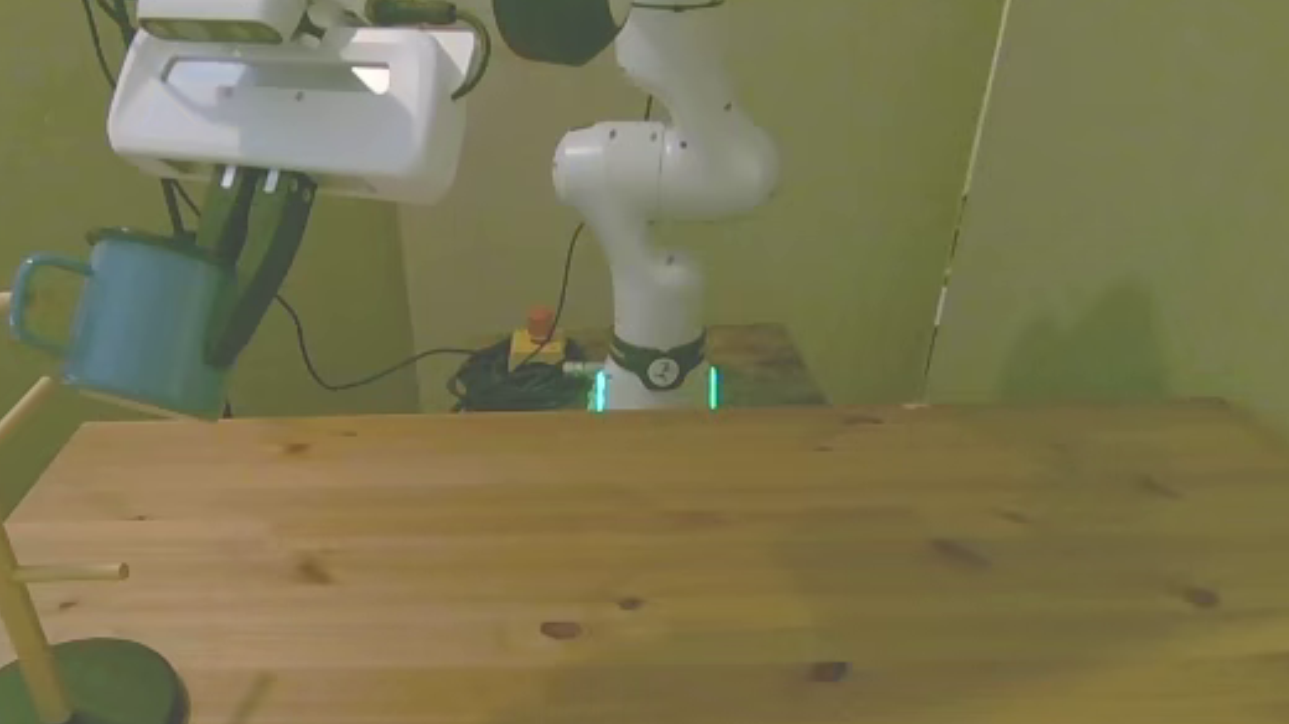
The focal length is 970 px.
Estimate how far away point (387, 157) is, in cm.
44.9
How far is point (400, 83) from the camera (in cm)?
45.2
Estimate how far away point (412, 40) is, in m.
0.453
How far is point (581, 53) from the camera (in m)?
0.558
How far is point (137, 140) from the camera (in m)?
0.509
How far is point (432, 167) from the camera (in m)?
0.451
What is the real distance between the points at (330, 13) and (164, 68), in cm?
10.1
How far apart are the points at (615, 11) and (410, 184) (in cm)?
18.1
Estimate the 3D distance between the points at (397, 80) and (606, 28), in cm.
15.6
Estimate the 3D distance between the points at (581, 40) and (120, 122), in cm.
25.4
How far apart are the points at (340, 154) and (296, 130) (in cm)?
3.0
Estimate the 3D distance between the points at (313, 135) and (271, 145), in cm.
2.4
